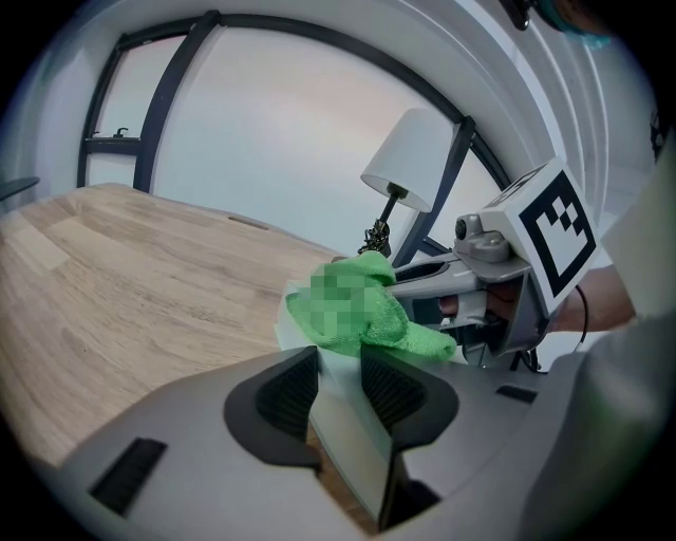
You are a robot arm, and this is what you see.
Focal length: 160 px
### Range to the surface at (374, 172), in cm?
roughly 24.9cm

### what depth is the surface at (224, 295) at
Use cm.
roughly 17.3cm

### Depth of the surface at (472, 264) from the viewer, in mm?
roughly 91mm

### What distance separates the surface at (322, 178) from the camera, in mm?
roughly 729mm

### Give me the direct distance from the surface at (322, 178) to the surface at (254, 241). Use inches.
roughly 22.5in

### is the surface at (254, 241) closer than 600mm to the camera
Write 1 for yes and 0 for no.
1

